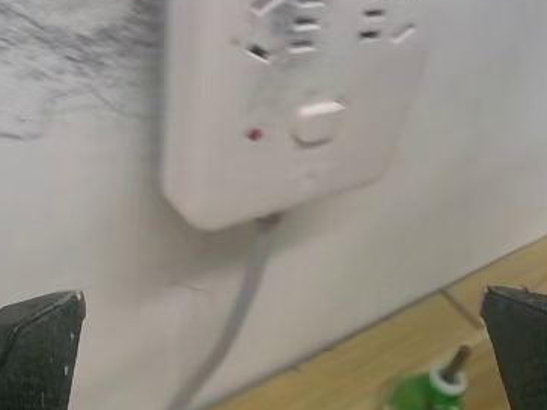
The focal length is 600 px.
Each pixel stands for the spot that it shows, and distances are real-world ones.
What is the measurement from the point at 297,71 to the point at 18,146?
0.301ft

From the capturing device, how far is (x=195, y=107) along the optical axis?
0.185 metres

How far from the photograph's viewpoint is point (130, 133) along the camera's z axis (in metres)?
0.206

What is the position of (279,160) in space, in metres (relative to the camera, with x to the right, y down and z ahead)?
(0.002, -0.015, 0.213)

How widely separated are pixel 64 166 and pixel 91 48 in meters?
0.041

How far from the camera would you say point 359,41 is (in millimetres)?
202

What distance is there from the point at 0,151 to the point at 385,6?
130 millimetres

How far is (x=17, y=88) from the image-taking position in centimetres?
17.8

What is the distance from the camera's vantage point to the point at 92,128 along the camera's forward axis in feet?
0.649

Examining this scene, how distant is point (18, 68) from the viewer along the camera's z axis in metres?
0.175

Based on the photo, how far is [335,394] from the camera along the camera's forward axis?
1.318 ft

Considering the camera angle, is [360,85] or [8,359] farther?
[360,85]

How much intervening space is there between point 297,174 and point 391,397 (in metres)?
0.235

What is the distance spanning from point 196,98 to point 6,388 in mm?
127

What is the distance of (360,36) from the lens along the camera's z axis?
202 millimetres

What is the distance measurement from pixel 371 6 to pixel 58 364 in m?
0.154

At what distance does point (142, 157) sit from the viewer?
212mm

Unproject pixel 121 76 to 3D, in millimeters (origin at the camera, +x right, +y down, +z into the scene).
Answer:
(-48, -41, 193)

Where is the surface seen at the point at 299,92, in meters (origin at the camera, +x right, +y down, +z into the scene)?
(0.008, -0.036, 0.200)
